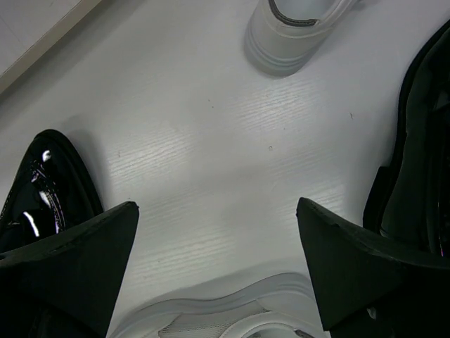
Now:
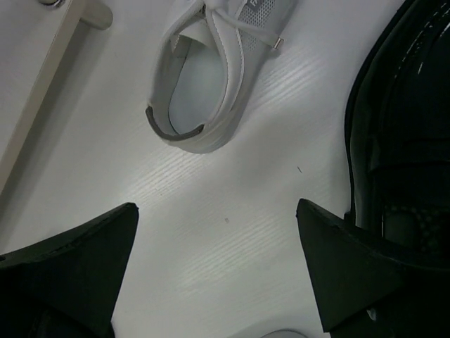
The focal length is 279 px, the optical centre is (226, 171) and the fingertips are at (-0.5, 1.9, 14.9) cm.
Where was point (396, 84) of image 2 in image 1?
out of view
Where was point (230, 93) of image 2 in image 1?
[342, 5]
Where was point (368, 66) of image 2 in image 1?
[438, 39]
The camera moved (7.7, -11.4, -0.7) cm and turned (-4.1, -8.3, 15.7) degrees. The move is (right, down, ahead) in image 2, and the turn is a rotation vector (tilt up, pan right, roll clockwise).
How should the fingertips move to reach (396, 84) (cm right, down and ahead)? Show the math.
Same point in image 1: out of view, so can't triangulate
Estimated depth ~ 19.8 cm
Right of the camera ~ 12.3 cm
Down from the camera ~ -6.2 cm
Offset = (right, down, depth) - fingertips = (12.3, -6.2, 19.8) - (-0.5, 1.9, 14.9) = (12.8, -8.1, 4.9) cm
Between the fingers? no
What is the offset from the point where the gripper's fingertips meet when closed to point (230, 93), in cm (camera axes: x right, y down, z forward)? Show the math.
Same point in image 1: (342, 5)
Lens distortion: small
Without the rotation = (342, 5) rotated by (4.1, 8.3, -15.7) degrees = (340, -70)
Disparity in y = -70 - 93 = -163 px
Pixels from centre = -70 - 171 = -241 px
Depth = (focal length * move down - pixels from centre * move ahead) / disparity = (279 * (-11.4) - (-241) * (-0.7)) / (-163) = (-3180.6 - 168.7) / (-163) = -3349.3 / (-163) = 20.5 cm
Right of the camera = (x - centre x) * depth / focal length = (230 - 226) * 20.5 / 279 = 0.3 cm
Down from the camera = (y - centre y) * depth / focal length = (93 - 171) * 20.5 / 279 = -5.7 cm
Offset = (right, down, depth) - fingertips = (0.3, -5.7, 20.5) - (-0.5, 1.9, 14.9) = (0.8, -7.6, 5.6) cm
Between the fingers? no
